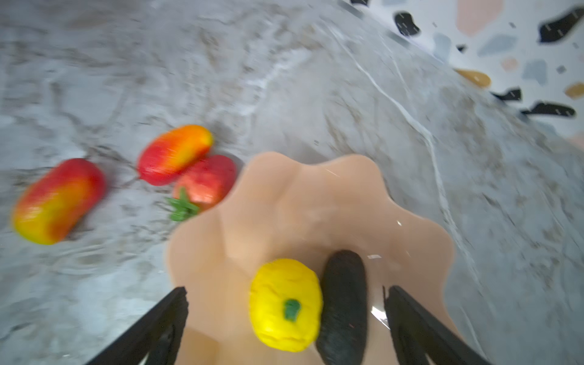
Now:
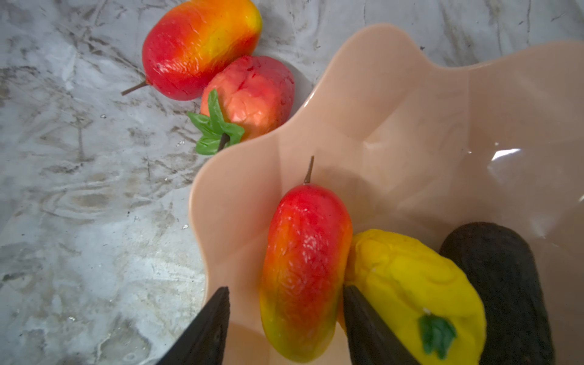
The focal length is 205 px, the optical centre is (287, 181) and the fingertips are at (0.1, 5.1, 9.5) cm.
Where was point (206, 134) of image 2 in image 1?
[176, 209]
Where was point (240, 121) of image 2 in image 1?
[197, 201]
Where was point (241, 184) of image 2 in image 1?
[198, 239]
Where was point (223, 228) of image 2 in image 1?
[188, 267]
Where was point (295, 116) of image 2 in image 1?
[229, 198]
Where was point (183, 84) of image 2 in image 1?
[163, 178]
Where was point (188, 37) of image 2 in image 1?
[166, 153]
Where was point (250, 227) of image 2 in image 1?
[205, 263]
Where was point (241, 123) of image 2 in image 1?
[197, 202]
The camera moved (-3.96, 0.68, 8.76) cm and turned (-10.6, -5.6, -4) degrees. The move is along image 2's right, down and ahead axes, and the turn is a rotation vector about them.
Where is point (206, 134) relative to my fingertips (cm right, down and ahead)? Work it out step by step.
Same point in image 1: (176, 209)
Lens distortion: small, but non-square pixels can throw off triangulation
Estimated depth ≈ 12.3 cm
Right of the camera ≈ -4.9 cm
Down from the camera ≈ -2.6 cm
From the fingertips = (right, down, depth) - fingertips = (-4.9, -2.6, 12.3) - (0.1, 5.1, 9.5) = (-5.0, -7.7, 2.8) cm
Is that point where the fingertips would close? no
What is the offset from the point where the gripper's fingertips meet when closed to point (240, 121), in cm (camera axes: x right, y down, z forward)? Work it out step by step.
Same point in image 1: (197, 201)
Lens distortion: small, but non-square pixels can throw off triangulation
Estimated depth ≈ 11.2 cm
Right of the camera ≈ -2.6 cm
Down from the camera ≈ -3.1 cm
From the fingertips = (right, down, depth) - fingertips = (-2.6, -3.1, 11.2) - (0.1, 5.1, 9.5) = (-2.7, -8.2, 1.7) cm
Is that point where the fingertips would close? no
